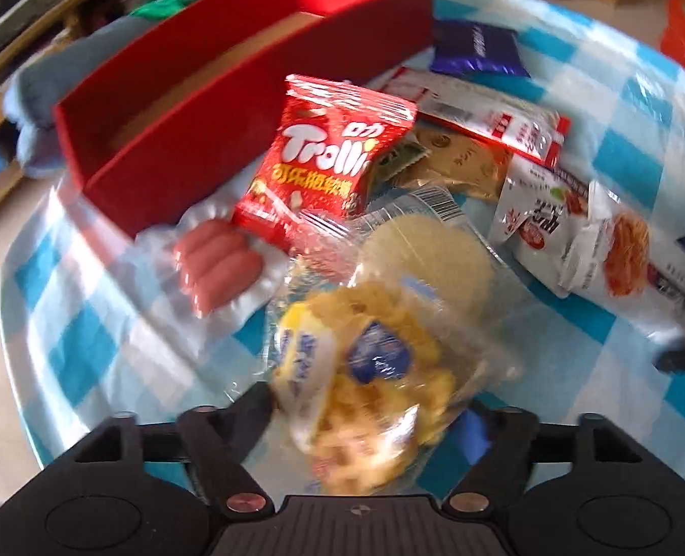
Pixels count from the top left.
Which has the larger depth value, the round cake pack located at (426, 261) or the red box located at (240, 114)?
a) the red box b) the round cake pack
a
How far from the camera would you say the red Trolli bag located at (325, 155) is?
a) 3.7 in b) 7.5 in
b
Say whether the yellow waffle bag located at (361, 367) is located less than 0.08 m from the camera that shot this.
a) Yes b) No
b
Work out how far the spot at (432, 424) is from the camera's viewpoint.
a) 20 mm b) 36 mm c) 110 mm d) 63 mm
c
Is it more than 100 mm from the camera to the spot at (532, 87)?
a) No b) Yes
b
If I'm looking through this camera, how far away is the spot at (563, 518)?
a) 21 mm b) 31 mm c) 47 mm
c
